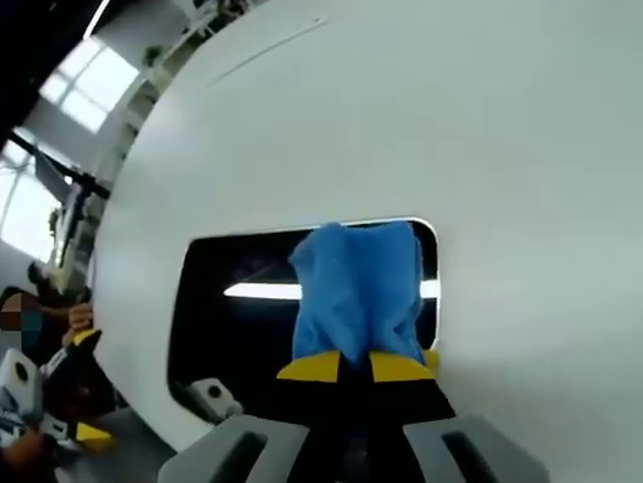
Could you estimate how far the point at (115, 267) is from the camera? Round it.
0.39 m
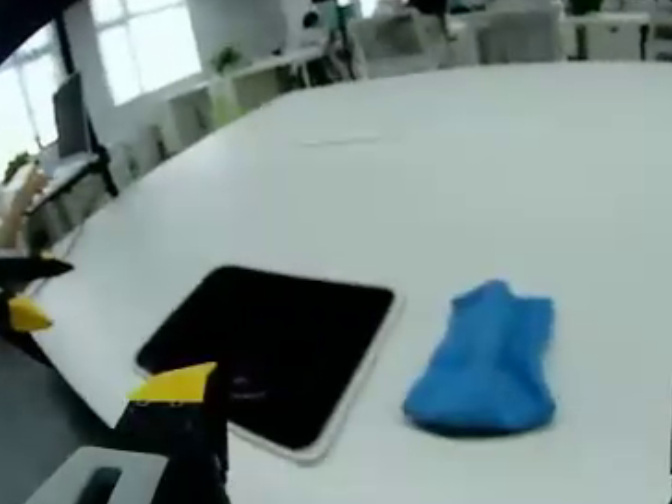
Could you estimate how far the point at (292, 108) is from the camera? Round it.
1.13 m
